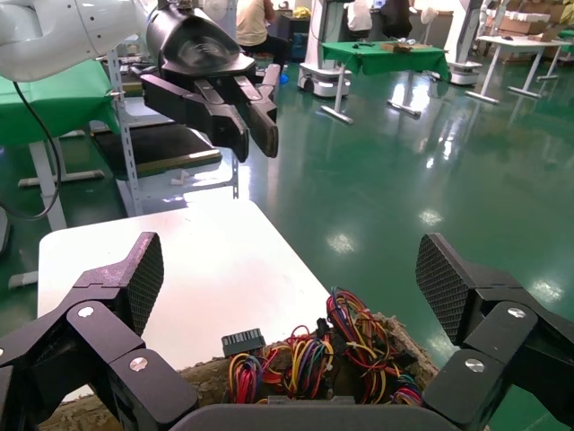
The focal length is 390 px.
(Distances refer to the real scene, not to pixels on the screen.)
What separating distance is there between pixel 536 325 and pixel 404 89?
208.82 inches

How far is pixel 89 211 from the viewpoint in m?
2.178

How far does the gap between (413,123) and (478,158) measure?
838mm

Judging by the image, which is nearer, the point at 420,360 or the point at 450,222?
the point at 420,360

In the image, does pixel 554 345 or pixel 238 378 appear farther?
pixel 238 378

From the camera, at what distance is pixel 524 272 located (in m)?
2.089

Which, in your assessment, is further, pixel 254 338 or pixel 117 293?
pixel 254 338

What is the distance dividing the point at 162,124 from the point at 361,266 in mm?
1334

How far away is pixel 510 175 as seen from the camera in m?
3.048

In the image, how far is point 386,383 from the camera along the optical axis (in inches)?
15.93

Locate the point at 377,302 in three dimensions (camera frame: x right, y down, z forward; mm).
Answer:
(410, 399, 1822)

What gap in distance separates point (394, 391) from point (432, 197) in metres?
2.464

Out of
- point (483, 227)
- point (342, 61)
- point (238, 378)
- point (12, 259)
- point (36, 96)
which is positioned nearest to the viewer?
point (238, 378)

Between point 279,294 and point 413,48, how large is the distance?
3.581 meters

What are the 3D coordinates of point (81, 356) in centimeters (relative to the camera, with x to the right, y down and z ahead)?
(-5.0, 3.5, 9.2)

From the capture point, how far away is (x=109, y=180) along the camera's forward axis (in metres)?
2.476

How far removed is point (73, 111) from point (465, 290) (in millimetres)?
1494

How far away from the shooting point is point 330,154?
125.62 inches

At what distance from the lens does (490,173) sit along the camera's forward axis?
3047 millimetres

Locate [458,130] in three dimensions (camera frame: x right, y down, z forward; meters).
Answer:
(1.616, -0.801, 3.802)

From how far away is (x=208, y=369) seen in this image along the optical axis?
37.2 centimetres

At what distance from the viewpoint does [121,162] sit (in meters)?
1.731

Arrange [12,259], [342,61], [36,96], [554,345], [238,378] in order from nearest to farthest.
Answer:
[554,345] < [238,378] < [36,96] < [12,259] < [342,61]
